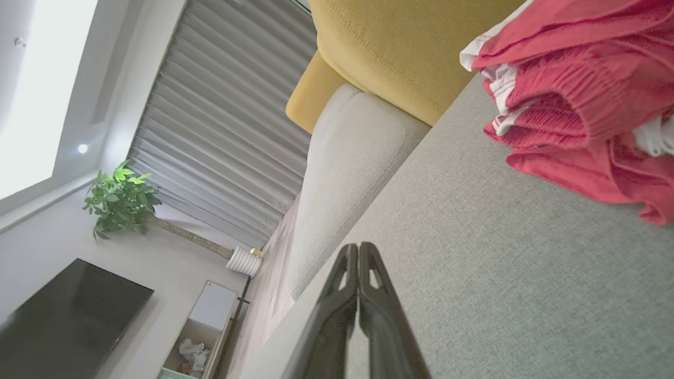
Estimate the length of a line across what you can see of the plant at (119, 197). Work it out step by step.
Real size: about 68.5 cm
Edges: (110, 174), (133, 232)
Size in pixels = sqrt((133 - 110)^2 + (232 - 174)^2) = 62 px
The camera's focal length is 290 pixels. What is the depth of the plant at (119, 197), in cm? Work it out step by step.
Depth = focal length * real size / size in pixels = 290 * 68.5 / 62 = 320.4 cm
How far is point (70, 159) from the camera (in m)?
3.144
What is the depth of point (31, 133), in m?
2.494
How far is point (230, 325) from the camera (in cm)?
299.2
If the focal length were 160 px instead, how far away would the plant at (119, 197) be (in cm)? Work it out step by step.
Depth = focal length * real size / size in pixels = 160 * 68.5 / 62 = 176.8 cm
